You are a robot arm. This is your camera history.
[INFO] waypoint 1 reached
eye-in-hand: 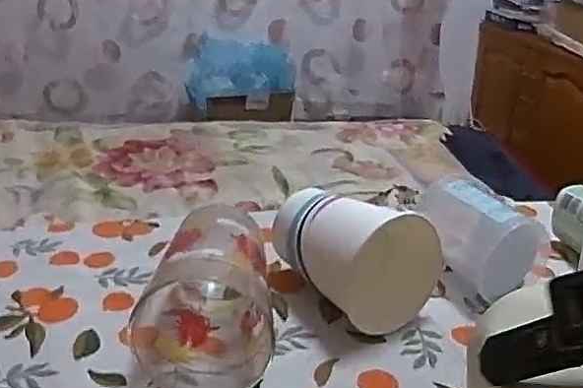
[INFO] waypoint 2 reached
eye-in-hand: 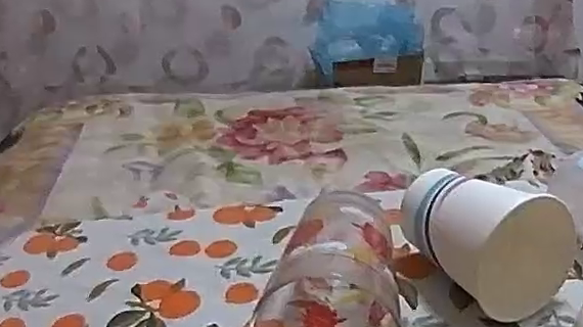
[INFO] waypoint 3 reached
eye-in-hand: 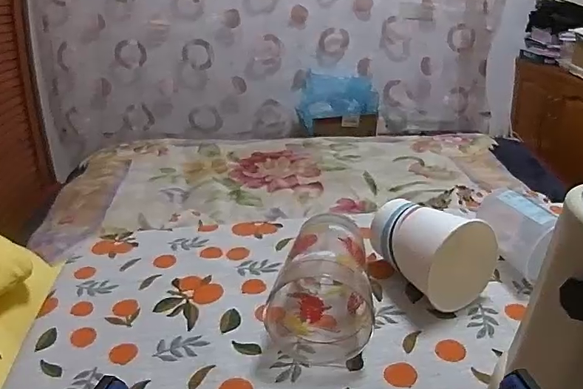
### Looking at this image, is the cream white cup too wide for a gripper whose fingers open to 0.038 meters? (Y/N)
Y.

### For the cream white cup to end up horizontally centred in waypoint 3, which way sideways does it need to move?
Left.

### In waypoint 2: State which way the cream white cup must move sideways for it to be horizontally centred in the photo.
Left.

